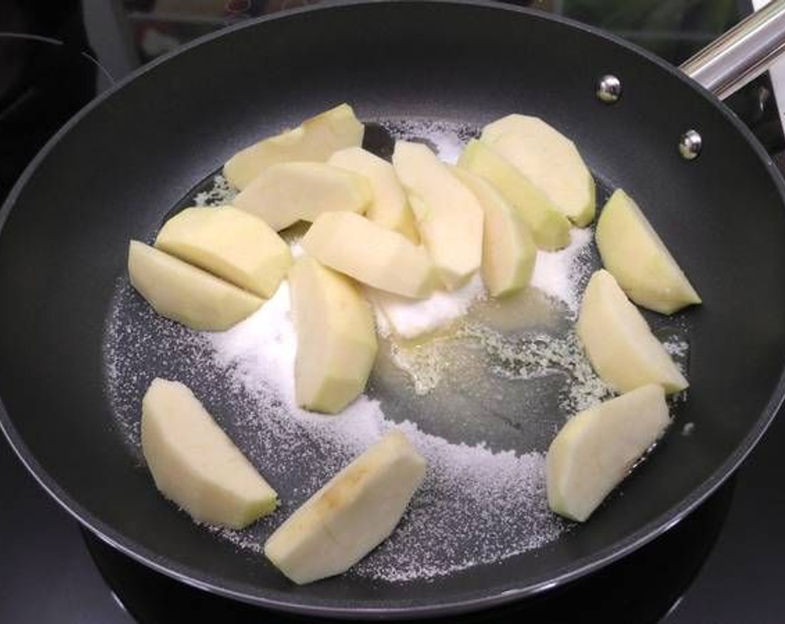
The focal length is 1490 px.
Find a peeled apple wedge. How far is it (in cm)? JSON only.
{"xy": [349, 512], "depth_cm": 51.1}
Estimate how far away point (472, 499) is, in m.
0.545
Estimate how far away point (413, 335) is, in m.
0.591
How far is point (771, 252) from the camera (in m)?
0.587
